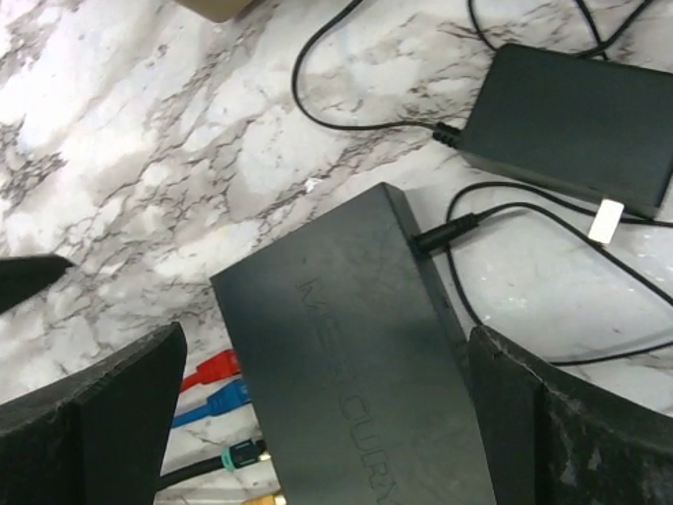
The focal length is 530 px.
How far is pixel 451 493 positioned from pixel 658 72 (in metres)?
0.17

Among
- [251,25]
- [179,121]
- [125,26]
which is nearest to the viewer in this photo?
[251,25]

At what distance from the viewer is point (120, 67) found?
0.33m

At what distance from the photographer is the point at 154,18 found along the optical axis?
32.2cm

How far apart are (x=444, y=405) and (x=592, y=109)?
12.0 centimetres

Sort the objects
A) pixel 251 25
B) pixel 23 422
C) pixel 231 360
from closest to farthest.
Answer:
pixel 23 422 → pixel 231 360 → pixel 251 25

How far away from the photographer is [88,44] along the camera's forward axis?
0.35 meters

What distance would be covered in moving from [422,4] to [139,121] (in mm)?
180

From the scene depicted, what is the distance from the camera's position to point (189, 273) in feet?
0.98

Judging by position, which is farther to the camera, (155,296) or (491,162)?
(155,296)

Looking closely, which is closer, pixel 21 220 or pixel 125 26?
pixel 125 26

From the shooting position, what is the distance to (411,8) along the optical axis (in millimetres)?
246

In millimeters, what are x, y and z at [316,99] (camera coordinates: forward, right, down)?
(267, -10, -76)

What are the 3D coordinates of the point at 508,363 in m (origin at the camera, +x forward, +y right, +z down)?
(0.111, 0.036, 0.023)

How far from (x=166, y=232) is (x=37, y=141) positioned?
0.453ft

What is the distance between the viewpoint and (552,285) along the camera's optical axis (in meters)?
0.21

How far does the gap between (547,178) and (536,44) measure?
0.07 metres

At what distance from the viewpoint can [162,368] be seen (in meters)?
0.13

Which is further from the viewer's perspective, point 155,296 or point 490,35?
point 155,296

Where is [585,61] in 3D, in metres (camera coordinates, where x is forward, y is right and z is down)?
(0.184, 0.086, -0.066)

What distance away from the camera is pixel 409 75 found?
0.24m

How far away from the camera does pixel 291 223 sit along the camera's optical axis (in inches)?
10.63

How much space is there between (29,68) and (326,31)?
0.778 feet
